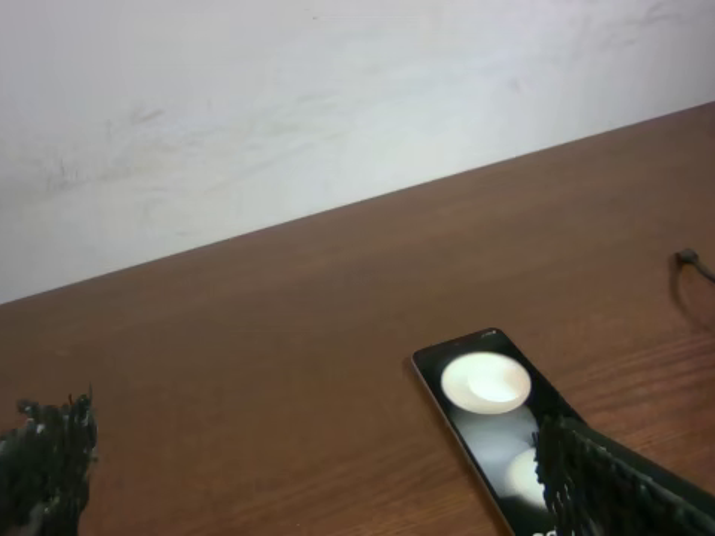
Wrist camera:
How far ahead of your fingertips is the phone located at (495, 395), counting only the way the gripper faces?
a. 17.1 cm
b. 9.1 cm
a

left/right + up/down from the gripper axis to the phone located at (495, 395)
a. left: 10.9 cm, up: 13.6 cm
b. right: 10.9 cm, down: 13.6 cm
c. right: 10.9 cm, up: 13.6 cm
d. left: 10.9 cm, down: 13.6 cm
b

